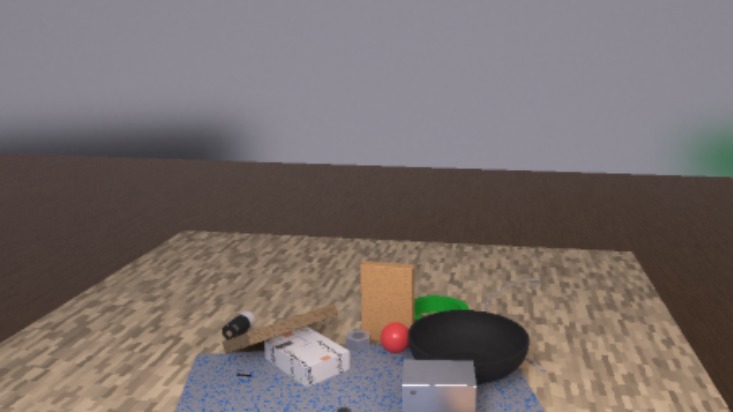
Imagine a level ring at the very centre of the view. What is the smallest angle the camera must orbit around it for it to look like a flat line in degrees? 15°
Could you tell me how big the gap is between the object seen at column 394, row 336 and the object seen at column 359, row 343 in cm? 1.6 cm
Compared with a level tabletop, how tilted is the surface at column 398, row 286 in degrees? 90°
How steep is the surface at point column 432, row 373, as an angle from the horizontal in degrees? 0°
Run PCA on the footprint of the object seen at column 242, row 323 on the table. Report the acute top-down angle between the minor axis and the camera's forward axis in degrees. 69°
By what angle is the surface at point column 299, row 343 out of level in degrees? 0°
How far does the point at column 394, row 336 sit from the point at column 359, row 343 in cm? 5.6 cm
